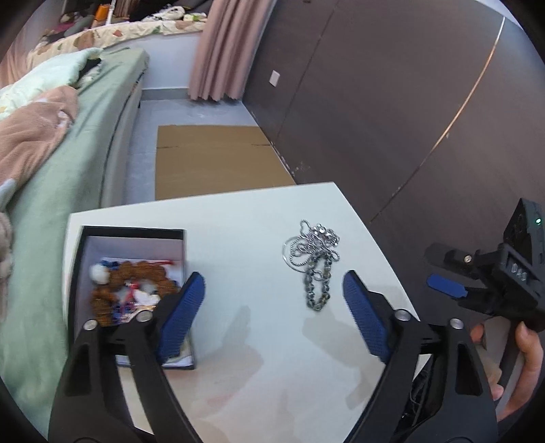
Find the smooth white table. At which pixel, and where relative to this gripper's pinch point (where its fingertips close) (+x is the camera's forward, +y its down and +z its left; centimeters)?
(238,218), offset (14.4, -3.5, 4.4)

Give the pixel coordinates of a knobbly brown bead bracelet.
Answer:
[136, 290]

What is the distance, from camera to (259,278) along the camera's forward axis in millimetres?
231

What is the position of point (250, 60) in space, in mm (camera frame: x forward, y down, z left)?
(1231, -1181, 167)

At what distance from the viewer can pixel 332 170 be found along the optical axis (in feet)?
2.814

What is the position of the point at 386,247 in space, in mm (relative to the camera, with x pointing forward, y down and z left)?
(667, 104, -408)

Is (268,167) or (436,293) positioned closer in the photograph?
(436,293)

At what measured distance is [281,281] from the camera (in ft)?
0.779

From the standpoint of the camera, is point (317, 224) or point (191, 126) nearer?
point (317, 224)

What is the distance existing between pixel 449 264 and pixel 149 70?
1.781 metres

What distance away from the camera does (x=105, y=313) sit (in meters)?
0.125

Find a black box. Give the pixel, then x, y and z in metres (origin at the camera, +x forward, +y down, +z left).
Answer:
(135, 235), at (0.158, 0.015, 0.123)

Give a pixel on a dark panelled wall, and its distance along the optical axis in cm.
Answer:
(392, 102), 54.9 cm

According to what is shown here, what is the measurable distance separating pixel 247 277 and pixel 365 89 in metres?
0.783

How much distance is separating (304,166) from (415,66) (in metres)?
0.711

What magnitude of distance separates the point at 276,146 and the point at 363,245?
102.9cm

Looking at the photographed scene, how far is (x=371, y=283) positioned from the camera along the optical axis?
27.1 cm

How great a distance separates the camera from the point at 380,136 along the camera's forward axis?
625mm

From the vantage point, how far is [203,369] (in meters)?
0.150

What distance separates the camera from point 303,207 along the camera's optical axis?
0.324m

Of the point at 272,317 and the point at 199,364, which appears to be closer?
the point at 199,364
